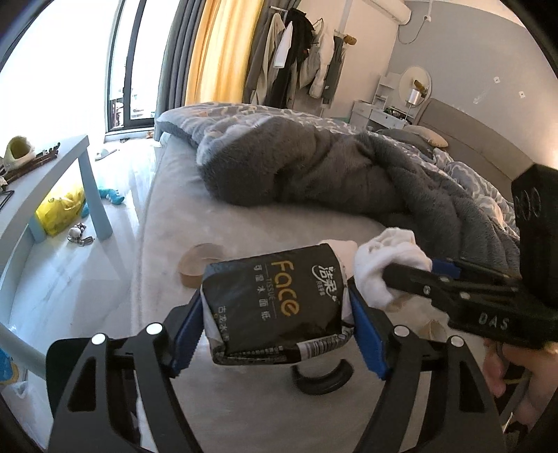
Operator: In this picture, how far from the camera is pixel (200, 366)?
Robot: 0.14 m
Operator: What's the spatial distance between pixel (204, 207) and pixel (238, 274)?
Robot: 0.24 m
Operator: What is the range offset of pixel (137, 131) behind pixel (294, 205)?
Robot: 1.19 m
